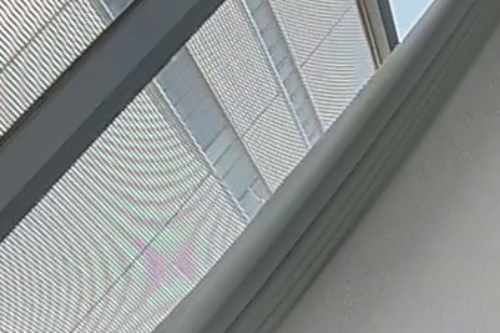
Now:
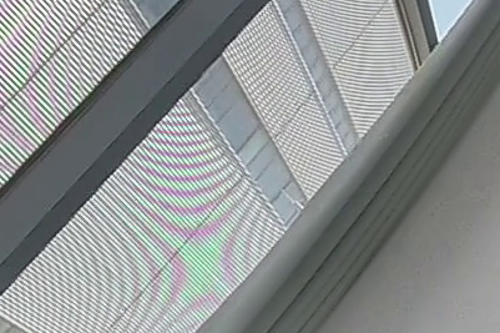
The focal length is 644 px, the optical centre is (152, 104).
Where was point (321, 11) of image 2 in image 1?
[286, 9]
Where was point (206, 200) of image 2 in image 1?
[170, 195]
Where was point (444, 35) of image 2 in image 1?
[405, 34]
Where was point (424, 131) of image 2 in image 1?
[387, 130]
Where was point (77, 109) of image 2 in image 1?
[39, 104]
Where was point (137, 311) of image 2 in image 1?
[99, 306]
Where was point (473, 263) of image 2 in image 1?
[434, 261]
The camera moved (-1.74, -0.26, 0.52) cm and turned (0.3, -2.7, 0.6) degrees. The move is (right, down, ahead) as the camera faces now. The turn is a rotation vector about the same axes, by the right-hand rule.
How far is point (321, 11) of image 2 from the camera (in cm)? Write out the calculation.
Same point in image 1: (286, 9)
Lens distortion: small
Corrected for the turn = (286, 9) rotated by (-0.3, 2.7, -0.6) degrees = (317, 10)
Parallax in x = 317 - 321 = -4 px, too small to triangulate
Depth ≈ 179.4 cm
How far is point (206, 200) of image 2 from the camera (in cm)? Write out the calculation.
Same point in image 1: (170, 195)
Lens distortion: small
Corrected for the turn = (170, 195) rotated by (-0.3, 2.7, -0.6) degrees = (201, 198)
Parallax in x = 201 - 206 = -5 px, too small to triangulate
Depth ≈ 173.5 cm
